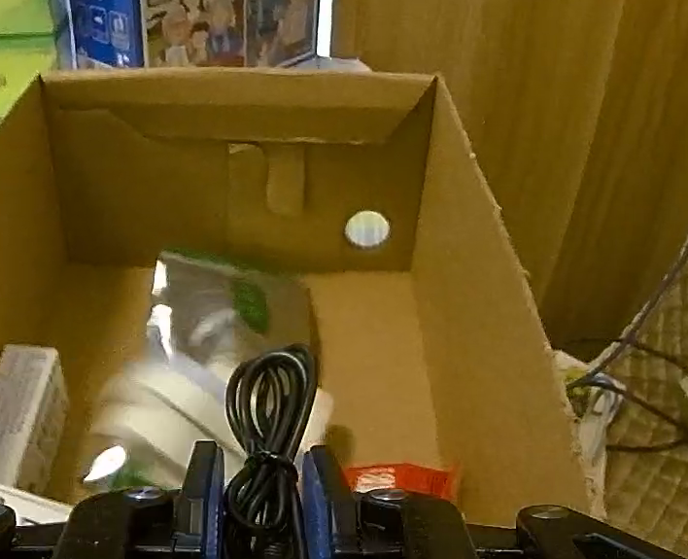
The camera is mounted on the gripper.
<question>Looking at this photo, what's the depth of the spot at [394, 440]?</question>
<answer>344 millimeters</answer>
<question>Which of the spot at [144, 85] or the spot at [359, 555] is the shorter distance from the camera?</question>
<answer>The spot at [359, 555]</answer>
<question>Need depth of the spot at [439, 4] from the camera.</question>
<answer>664 millimeters</answer>
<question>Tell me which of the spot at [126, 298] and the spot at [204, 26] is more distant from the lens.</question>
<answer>The spot at [204, 26]</answer>
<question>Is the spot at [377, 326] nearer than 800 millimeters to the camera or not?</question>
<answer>Yes</answer>
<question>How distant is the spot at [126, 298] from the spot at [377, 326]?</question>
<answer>143 millimeters</answer>
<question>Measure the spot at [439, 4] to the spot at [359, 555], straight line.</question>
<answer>650 millimeters</answer>
